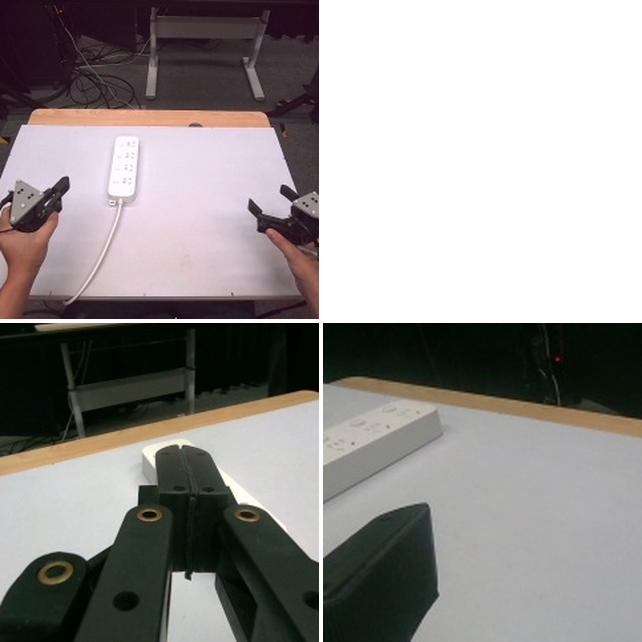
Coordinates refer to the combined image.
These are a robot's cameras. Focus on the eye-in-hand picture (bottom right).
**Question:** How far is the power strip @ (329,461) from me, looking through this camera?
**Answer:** 36.6 centimetres

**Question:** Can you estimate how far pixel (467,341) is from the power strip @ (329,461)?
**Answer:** 150.2 centimetres

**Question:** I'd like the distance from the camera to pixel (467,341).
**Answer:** 174.5 centimetres

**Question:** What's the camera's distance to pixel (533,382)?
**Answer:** 191.4 centimetres

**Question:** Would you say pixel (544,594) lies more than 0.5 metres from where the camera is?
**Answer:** nope

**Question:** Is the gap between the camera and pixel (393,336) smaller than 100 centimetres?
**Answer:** nope

